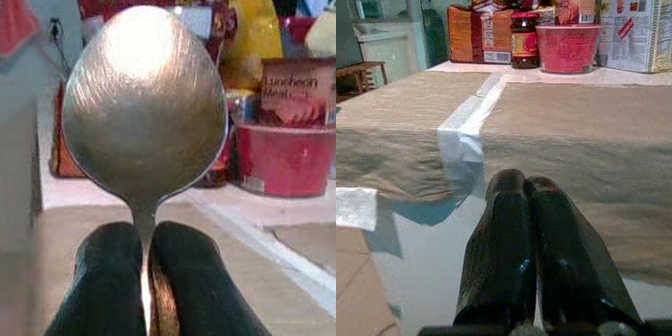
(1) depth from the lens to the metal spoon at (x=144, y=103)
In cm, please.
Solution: 12.5 cm.
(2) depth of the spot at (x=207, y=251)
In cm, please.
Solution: 9.0 cm.
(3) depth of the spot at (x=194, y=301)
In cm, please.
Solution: 7.2 cm.
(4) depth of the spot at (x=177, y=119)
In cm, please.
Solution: 12.5 cm.
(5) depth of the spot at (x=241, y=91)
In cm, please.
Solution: 69.2 cm.
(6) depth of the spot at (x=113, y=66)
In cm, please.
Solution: 12.9 cm.
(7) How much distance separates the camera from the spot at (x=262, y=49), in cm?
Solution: 68.0 cm.
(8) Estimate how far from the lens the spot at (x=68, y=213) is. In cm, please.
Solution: 47.6 cm.
